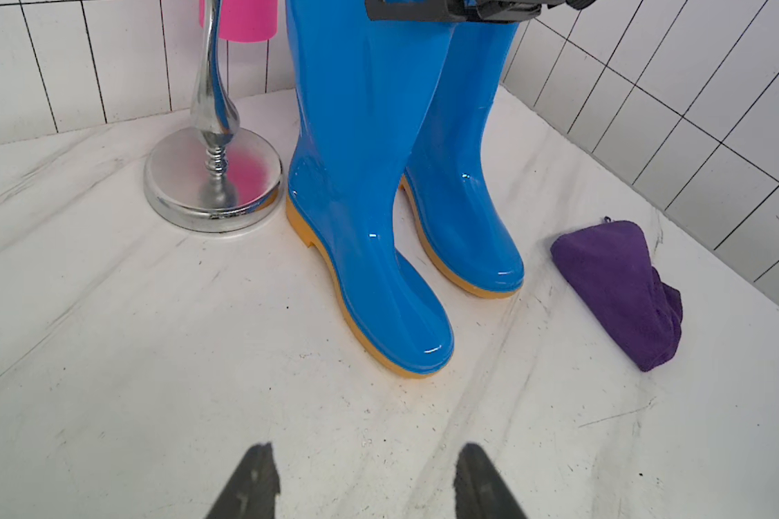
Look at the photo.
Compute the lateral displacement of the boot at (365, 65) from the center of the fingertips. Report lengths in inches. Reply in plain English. Compared with the fingertips, the boot at (365, 65) sits off to the side by 0.6 in right.
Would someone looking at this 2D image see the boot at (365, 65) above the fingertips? Yes.
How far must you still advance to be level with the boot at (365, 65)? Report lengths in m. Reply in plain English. Along where the gripper points, the separation between its tips and the boot at (365, 65) is 0.279 m.
